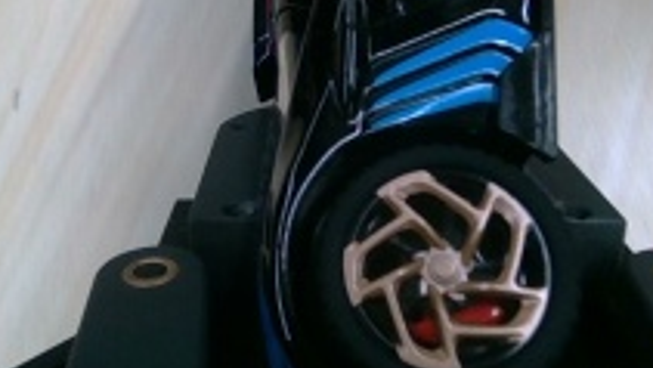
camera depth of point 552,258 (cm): 7.2
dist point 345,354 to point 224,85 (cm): 7.8
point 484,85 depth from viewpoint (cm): 7.6
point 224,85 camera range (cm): 13.5
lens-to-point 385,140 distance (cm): 7.6
